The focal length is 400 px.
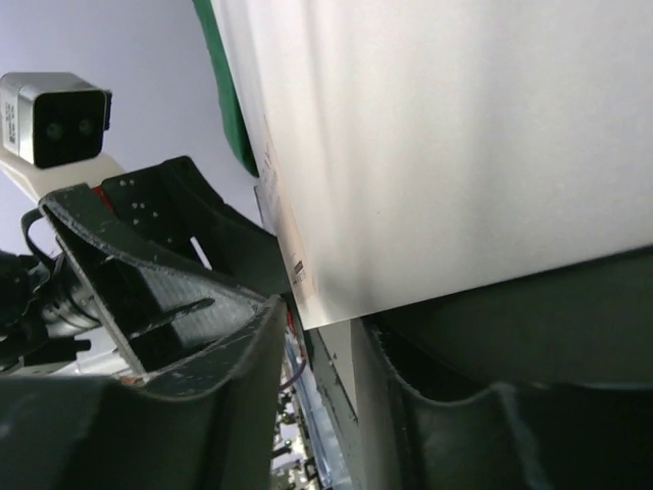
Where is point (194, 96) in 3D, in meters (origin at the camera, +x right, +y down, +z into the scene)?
(-0.210, -0.241, 0.631)

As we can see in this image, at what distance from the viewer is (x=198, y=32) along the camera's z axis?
23.29 inches

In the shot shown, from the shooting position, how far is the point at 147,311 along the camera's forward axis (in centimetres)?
20.4

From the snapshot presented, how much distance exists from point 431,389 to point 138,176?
0.22 m

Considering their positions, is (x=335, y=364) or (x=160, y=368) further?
(x=335, y=364)

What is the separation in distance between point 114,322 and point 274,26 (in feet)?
0.50

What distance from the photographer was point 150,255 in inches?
7.40

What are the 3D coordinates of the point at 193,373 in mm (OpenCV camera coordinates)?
(-26, 24, 78)

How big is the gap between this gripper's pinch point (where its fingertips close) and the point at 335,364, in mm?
156

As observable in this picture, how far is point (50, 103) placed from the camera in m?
0.20

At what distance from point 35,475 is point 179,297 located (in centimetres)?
17.2

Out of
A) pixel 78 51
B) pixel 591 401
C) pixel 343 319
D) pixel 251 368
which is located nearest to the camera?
pixel 591 401

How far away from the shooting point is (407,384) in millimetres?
72

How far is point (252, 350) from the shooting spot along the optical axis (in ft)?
0.30

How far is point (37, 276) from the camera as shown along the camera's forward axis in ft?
0.83

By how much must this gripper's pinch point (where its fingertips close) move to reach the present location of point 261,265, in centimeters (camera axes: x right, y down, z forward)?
(-3.4, -1.0, 8.7)

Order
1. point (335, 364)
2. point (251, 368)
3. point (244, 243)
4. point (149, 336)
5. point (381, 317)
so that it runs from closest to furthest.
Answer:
point (251, 368)
point (381, 317)
point (149, 336)
point (244, 243)
point (335, 364)

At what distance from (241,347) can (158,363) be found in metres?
0.13

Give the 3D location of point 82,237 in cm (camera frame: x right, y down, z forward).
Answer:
(-11.3, -0.5, 18.4)

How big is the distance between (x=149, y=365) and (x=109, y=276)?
0.05 metres

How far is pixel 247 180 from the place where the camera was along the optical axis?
2.359 ft

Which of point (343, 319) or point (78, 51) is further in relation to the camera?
point (78, 51)

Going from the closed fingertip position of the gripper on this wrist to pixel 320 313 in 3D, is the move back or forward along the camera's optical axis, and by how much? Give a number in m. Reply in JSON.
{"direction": "forward", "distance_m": 0.033}

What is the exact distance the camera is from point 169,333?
0.21m

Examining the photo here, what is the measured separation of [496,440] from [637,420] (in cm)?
1.1

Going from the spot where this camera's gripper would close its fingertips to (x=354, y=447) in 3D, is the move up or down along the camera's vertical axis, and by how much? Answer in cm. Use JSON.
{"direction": "down", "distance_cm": 12.7}

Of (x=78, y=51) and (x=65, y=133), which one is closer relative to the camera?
(x=65, y=133)
